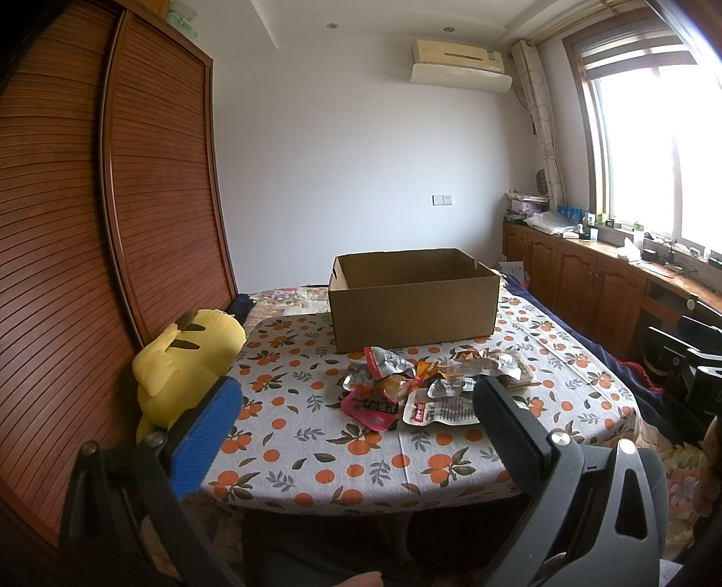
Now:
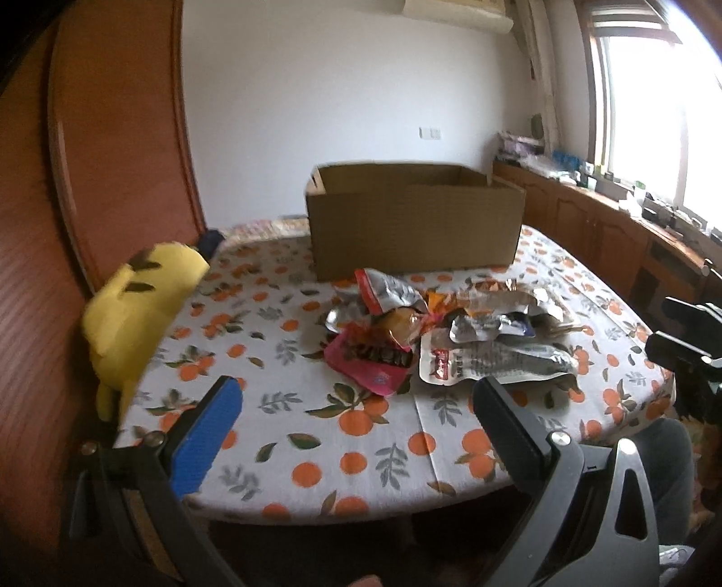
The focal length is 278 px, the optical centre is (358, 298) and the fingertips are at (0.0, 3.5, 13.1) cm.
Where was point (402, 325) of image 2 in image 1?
[393, 386]
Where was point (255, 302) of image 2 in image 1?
[290, 367]
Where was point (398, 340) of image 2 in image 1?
[390, 396]
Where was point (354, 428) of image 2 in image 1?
[357, 451]
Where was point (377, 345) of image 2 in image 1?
[376, 399]
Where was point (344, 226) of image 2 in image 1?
[357, 314]
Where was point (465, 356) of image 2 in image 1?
[437, 407]
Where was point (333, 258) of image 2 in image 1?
[349, 336]
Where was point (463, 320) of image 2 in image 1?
[439, 382]
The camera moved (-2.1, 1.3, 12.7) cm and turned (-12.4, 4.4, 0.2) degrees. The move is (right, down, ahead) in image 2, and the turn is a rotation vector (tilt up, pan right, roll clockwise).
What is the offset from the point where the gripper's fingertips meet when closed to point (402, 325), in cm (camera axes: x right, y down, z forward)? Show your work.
In image 1: (393, 386)
Lens distortion: small
With the camera's turn undone = (393, 386) rotated by (12.4, -4.4, -0.2) degrees = (371, 323)
Shift in x = 371 − 402 = -31 px
Pixels from centre = 371 − 358 = 13 px
Depth = (focal length × move right − pixels from centre × move ahead) / shift = (278 × (-2.1) − 13 × 12.7) / (-31) = (-583.8 − 165.1) / (-31) = -748.9 / (-31) = 24.2 cm
Right of the camera = (x − centre x) × depth / focal length = (402 − 358) × 24.2 / 278 = 3.8 cm
Down from the camera = (y − centre y) × depth / focal length = (325 − 298) × 24.2 / 278 = 2.4 cm
From the fingertips = (right, down, depth) − fingertips = (3.8, 2.4, 24.2) − (0.0, 3.5, 13.1) = (3.8, -1.1, 11.1) cm
Between the fingers? no
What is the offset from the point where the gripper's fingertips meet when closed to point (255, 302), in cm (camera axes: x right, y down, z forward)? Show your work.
In image 1: (290, 367)
Lens distortion: too large to triangulate
Estimated depth ≈ 34.3 cm
Right of the camera ≈ -13.4 cm
Down from the camera ≈ 0.4 cm
From the fingertips = (right, down, depth) − fingertips = (-13.4, 0.4, 34.3) − (0.0, 3.5, 13.1) = (-13.4, -3.1, 21.2) cm
Between the fingers? no
